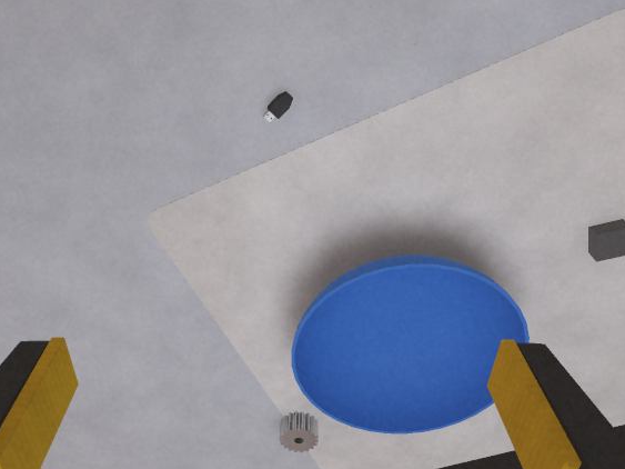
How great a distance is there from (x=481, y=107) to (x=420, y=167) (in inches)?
2.34

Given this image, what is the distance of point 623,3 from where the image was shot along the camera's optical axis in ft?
1.101

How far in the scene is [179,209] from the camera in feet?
1.341

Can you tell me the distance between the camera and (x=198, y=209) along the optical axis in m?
0.409

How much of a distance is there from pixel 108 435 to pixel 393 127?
0.465 meters

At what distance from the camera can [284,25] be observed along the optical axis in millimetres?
338

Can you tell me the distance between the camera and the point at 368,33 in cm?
34.2

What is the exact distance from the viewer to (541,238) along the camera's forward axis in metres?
0.427

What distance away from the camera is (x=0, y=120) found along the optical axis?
0.369 m

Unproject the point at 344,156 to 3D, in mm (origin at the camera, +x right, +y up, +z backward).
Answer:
(24, 59, -386)

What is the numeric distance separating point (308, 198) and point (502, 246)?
0.169 meters

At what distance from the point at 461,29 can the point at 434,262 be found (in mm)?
159

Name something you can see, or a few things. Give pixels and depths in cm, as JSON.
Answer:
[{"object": "plug", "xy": [278, 107], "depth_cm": 35.9}, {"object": "gear", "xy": [299, 431], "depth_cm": 52.4}, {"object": "bowl", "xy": [404, 343], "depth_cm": 48.3}, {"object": "block", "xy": [610, 240], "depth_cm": 41.2}]

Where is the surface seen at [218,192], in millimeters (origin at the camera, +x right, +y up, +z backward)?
(-75, 33, -401)

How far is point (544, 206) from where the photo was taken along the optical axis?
0.411 metres
